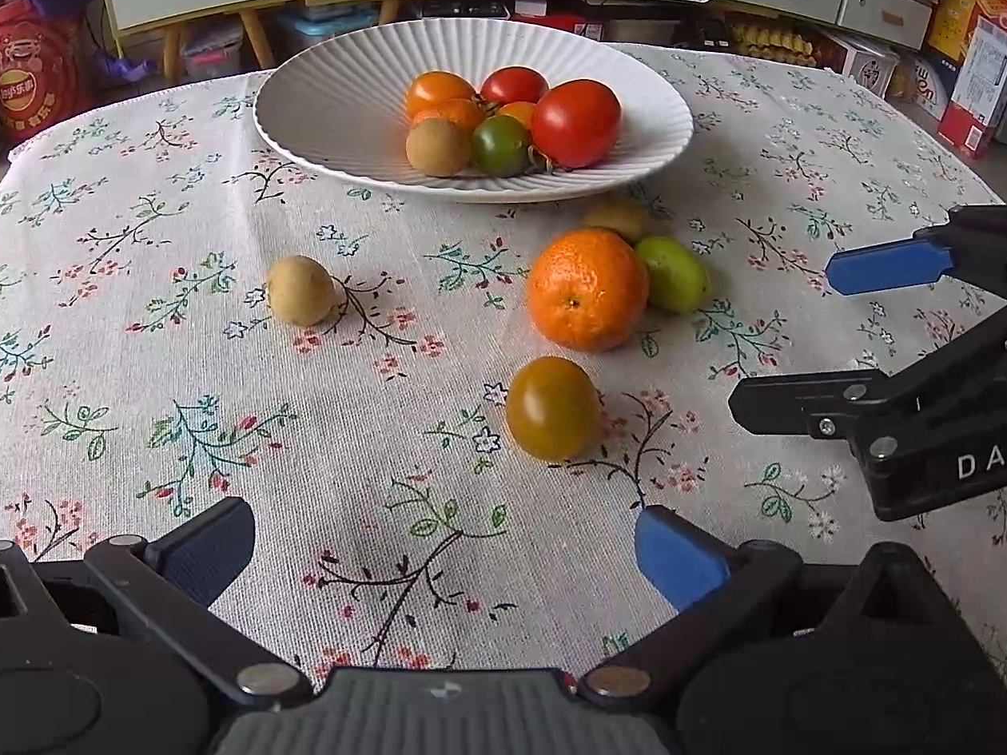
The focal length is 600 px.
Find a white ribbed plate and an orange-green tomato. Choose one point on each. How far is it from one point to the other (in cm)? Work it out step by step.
White ribbed plate: at (332, 109), depth: about 28.0 cm
Orange-green tomato: at (553, 404), depth: about 16.8 cm
Difference in the image plane: about 16.8 cm
Depth difference = 28.0 - 16.8 = 11.2 cm
Distance = sqrt(difference in the image plane^2 + depth difference^2) = sqrt(16.8^2 + 11.2^2) = 20.2 cm
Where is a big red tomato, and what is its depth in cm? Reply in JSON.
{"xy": [575, 127], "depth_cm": 22.0}
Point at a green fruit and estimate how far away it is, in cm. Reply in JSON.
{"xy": [678, 279], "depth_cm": 20.7}
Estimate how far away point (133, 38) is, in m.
0.963
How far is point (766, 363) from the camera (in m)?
0.204
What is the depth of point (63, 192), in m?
0.284
